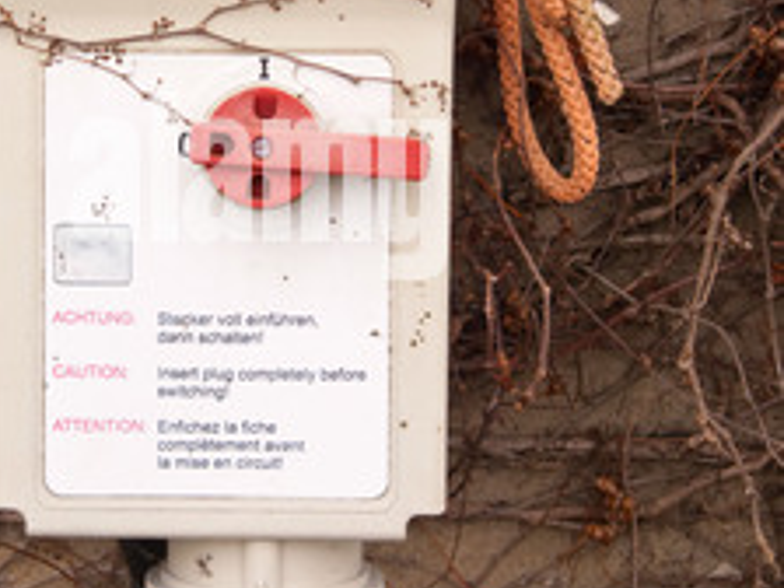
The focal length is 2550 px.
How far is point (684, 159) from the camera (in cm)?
82.4
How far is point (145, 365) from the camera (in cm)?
70.8
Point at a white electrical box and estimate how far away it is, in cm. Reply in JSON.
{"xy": [222, 225], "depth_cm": 70.2}
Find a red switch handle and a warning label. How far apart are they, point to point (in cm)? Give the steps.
Red switch handle: at (292, 148), depth: about 68.2 cm
Warning label: at (201, 313), depth: about 70.5 cm
Offset across the image: about 5.1 cm
Depth offset = 70.5 - 68.2 = 2.3 cm
Straight-line distance = sqrt(offset across the image^2 + depth offset^2) = sqrt(5.1^2 + 2.3^2) = 5.6 cm
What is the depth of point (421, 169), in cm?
69.2
